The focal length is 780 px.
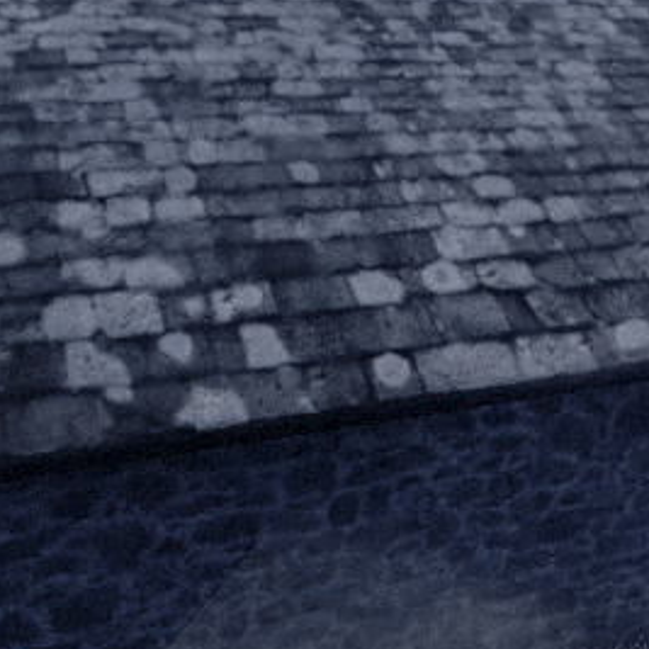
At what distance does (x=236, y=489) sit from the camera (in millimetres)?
4747

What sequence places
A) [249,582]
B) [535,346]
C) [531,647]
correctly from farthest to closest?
[531,647], [535,346], [249,582]

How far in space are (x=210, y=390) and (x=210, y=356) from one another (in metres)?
0.23

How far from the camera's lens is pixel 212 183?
5.21 metres

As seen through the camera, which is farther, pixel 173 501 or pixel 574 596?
pixel 574 596

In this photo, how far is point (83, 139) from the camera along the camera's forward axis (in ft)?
16.6

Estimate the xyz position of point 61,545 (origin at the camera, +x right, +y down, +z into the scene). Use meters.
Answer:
(-1.53, 1.27, 4.37)

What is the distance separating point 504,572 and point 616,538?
98cm

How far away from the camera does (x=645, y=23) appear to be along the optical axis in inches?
305

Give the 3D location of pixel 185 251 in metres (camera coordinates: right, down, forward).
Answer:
(-0.91, -0.47, 4.87)

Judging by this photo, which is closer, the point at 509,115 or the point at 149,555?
the point at 149,555

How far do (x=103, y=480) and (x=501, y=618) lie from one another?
10.8ft

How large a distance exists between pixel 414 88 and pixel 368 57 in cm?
46

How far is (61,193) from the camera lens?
4.79 meters

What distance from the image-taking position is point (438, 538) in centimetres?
553

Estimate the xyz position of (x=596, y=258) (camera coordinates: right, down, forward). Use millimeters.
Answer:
(1926, -494, 5952)

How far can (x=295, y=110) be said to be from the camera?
5791 mm

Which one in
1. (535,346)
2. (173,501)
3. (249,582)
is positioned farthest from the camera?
(535,346)

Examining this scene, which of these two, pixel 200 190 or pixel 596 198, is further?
pixel 596 198

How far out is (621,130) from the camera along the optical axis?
268 inches

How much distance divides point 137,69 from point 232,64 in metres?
0.74

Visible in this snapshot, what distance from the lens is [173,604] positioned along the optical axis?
15.7 feet

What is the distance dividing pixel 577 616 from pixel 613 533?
28.0 inches
